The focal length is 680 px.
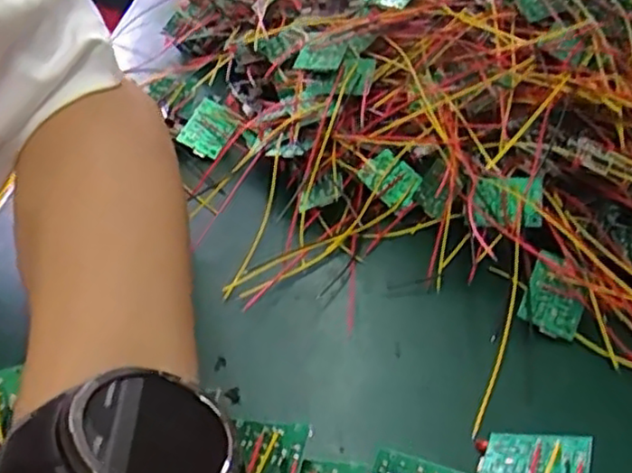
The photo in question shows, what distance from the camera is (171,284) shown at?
25.2 cm

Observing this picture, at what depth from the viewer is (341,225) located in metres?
0.349

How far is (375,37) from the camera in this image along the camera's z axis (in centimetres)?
39.9

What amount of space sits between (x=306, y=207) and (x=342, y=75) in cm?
7.9

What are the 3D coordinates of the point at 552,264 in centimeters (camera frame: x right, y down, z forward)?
(10.8, 1.3, 30.8)

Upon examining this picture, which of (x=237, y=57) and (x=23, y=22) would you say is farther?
(x=237, y=57)

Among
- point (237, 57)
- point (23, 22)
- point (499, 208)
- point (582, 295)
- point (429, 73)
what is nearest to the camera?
point (23, 22)

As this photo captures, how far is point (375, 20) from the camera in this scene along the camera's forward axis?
40.2 cm

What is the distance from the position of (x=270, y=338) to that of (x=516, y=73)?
17.6 cm

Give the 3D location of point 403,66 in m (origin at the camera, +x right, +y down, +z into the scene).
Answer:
(0.048, -0.094, 0.377)

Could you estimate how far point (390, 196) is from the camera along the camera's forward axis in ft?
1.206

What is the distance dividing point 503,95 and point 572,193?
0.200 ft

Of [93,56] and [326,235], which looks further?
[326,235]

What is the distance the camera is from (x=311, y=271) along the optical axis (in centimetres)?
33.0

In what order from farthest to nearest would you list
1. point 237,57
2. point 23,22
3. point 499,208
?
point 237,57 → point 499,208 → point 23,22

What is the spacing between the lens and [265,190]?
37.3 centimetres

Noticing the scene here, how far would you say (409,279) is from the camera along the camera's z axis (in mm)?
327

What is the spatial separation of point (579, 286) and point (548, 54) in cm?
12.7

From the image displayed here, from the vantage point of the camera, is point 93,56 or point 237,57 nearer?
point 93,56

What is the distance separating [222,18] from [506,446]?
393 millimetres

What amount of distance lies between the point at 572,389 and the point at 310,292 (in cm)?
12.2

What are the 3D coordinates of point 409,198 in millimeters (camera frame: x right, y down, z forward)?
(50, -21, 368)

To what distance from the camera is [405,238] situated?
1.154 feet
